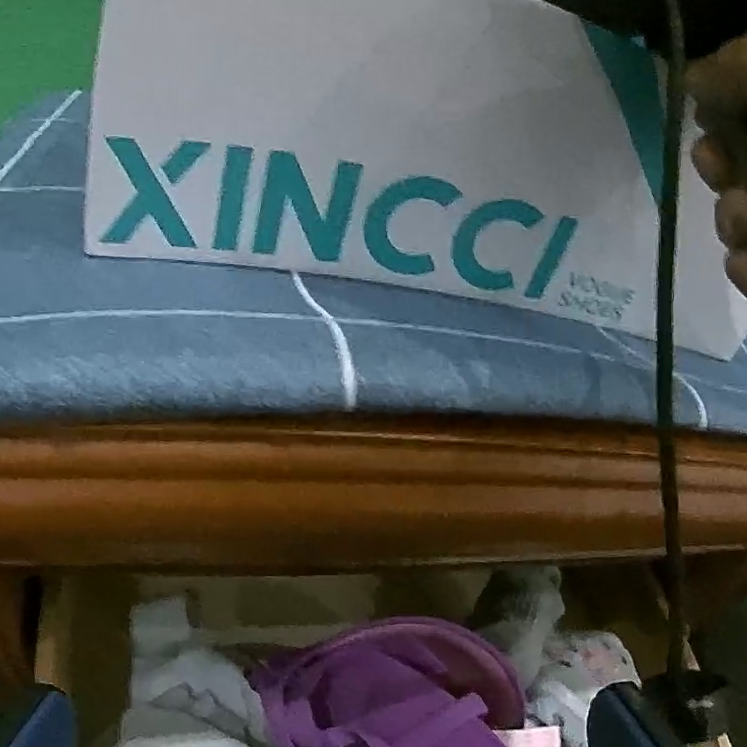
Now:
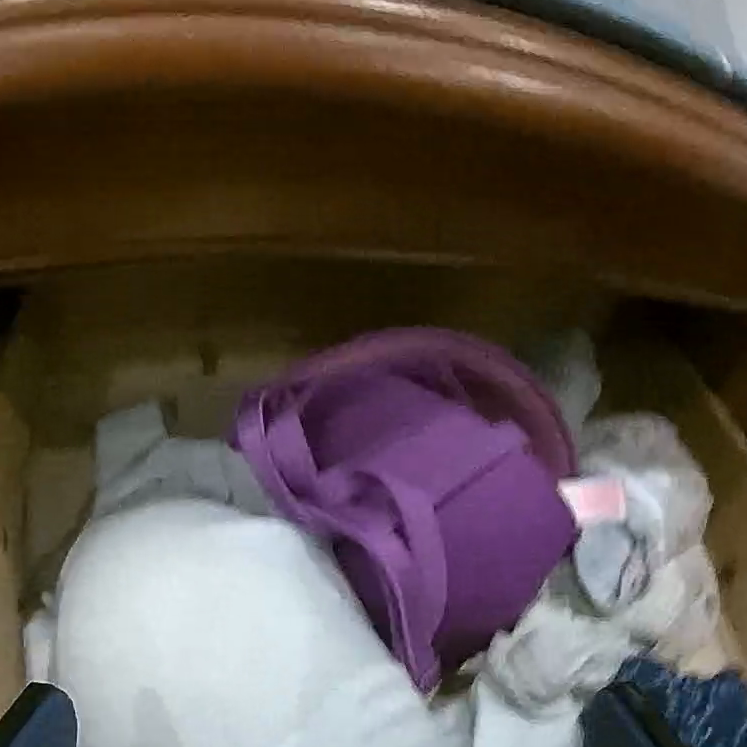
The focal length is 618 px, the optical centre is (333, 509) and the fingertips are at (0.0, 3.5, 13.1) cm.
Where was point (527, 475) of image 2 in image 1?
[479, 737]
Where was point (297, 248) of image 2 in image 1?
[317, 567]
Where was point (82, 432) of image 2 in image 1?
[119, 621]
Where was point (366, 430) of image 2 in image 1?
[360, 696]
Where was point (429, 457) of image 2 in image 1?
[405, 726]
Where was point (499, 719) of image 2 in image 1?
out of view
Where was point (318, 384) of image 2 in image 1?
[325, 662]
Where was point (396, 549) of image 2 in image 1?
out of view
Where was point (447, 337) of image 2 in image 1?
[431, 624]
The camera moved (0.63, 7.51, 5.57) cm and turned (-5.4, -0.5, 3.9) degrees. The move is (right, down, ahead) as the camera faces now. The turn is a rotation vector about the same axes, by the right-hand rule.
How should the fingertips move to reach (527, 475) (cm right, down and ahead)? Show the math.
In image 1: (479, 737)
Lens distortion: too large to triangulate
Depth by eye ~ 18.4 cm
Right of the camera ~ 6.0 cm
Down from the camera ~ -1.0 cm
Offset = (right, down, depth) - fingertips = (6.0, -1.0, 18.4) - (0.0, 3.5, 13.1) = (6.0, -4.5, 5.3) cm
If I closed now, would that point be between the fingertips? no
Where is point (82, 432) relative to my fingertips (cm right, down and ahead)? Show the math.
In image 1: (119, 621)
Lens distortion: too large to triangulate
Depth by eye ~ 28.4 cm
Right of the camera ~ -12.3 cm
Down from the camera ~ -3.8 cm
Offset = (right, down, depth) - fingertips = (-12.3, -3.8, 28.4) - (0.0, 3.5, 13.1) = (-12.3, -7.3, 15.3) cm
If I closed now, would that point be between the fingertips? no
